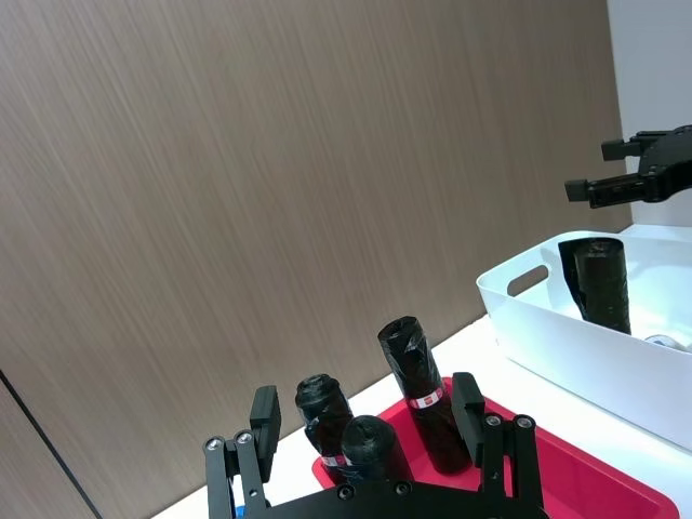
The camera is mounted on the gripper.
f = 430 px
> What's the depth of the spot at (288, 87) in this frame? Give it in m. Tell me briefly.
About 0.518 meters from the camera.
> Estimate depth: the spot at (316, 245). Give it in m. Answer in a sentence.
It's 0.560 meters away.
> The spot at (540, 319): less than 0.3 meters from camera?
Nope.
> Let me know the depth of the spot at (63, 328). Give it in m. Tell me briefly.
About 0.444 meters from the camera.
